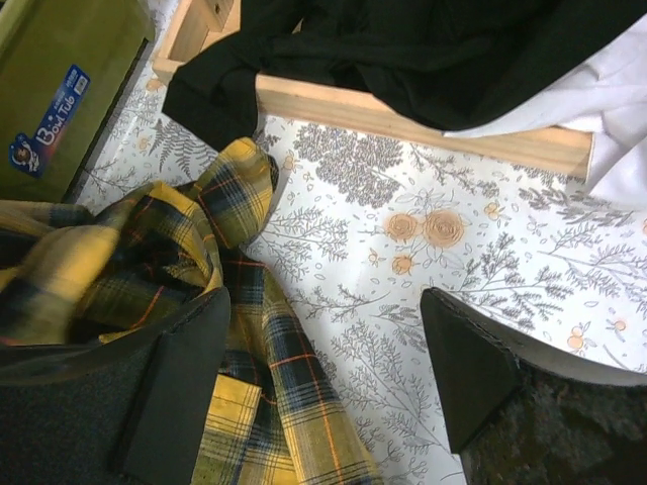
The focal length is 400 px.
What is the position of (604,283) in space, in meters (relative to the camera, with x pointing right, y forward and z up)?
(0.257, 0.364, -0.034)

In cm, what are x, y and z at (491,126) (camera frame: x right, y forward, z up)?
(14.5, 34.6, 10.6)

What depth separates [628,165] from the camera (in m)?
0.29

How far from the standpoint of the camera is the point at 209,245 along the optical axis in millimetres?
319

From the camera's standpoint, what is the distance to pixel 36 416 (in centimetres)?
5.3

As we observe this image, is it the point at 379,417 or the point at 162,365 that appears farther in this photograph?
the point at 379,417

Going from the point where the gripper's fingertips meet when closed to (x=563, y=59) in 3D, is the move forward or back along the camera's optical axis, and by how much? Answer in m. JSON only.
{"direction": "forward", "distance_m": 0.053}

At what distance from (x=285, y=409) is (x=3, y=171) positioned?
13.13 inches

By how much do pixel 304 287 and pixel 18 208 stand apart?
241 millimetres

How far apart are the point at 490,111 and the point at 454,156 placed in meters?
0.15

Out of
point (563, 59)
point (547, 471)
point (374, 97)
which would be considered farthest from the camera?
point (374, 97)

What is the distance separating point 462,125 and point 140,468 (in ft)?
0.97

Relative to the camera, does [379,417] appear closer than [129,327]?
No

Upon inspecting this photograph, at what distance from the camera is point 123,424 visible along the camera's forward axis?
0.07 metres

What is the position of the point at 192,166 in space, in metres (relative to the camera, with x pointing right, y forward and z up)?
(-0.154, 0.451, 0.092)

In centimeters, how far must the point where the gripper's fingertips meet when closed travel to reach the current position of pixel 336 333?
24.5

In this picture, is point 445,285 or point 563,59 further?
point 445,285

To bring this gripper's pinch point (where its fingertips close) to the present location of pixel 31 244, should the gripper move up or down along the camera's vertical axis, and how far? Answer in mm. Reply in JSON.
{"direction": "up", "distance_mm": 21}

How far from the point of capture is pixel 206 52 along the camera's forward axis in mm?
408

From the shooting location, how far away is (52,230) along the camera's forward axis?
0.26m

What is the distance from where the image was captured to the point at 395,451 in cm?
35.3

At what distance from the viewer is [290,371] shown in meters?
0.31

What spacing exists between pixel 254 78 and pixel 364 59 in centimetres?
11.4

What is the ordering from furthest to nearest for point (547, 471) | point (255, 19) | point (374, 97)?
1. point (255, 19)
2. point (374, 97)
3. point (547, 471)

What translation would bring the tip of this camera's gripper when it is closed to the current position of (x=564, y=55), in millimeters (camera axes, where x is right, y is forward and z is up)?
(122, 50, 117)

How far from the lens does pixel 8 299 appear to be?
23.0cm

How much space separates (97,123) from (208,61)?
0.15m
